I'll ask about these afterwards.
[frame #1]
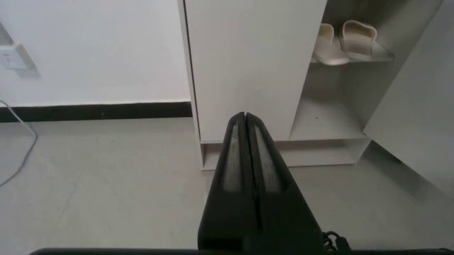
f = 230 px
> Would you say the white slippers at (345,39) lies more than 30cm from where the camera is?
yes
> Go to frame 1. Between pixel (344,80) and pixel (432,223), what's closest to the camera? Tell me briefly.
That would be pixel (432,223).
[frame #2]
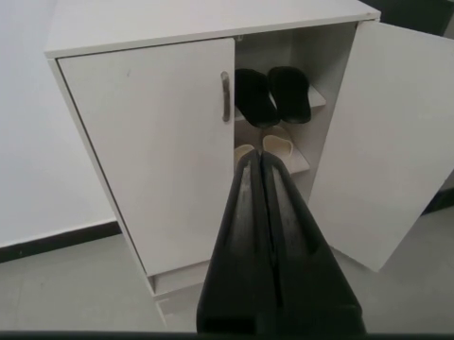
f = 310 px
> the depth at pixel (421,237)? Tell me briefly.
About 122.9cm.
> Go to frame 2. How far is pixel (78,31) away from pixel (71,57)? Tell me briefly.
Looks like 4.9cm.
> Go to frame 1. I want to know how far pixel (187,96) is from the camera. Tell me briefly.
95.7cm from the camera.
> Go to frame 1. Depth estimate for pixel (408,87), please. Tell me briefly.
It's about 59.2cm away.
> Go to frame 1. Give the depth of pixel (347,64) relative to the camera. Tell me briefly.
Maybe 85.8cm.
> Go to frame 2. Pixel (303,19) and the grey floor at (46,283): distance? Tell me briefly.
The distance is about 115.3cm.
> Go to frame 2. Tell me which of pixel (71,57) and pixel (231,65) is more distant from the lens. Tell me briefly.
Pixel (231,65).
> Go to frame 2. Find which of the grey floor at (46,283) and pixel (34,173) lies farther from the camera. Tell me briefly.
The grey floor at (46,283) is more distant.
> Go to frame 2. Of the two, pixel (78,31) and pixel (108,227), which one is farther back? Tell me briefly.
pixel (108,227)
